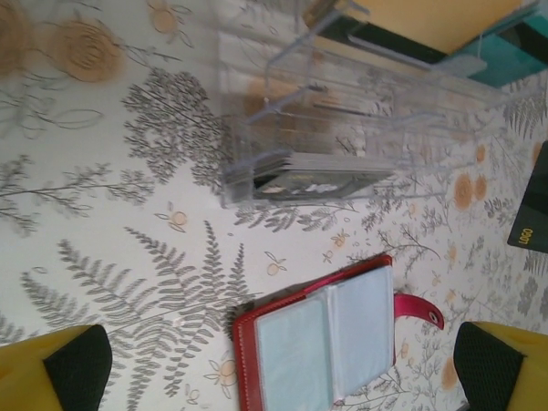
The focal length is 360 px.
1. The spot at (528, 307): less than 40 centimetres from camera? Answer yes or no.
No.
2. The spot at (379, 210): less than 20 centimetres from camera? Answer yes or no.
No.
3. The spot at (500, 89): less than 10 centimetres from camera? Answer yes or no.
No.
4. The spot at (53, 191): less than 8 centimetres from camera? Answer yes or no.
No.
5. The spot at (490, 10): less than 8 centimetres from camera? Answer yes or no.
No.
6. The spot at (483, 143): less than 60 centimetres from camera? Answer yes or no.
Yes.
